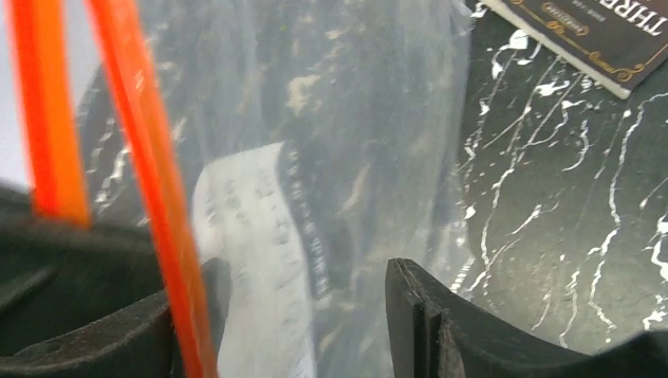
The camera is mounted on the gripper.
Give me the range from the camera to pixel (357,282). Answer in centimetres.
35.0 cm
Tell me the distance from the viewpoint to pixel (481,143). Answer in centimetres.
35.2 cm
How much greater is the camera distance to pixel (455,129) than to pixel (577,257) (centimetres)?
5.3 cm
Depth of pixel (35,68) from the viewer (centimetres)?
9.8 cm
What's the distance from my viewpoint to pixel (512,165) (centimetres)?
34.0 cm
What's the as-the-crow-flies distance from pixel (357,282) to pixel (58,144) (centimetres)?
27.1 cm
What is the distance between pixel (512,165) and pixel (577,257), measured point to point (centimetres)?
7.9 cm
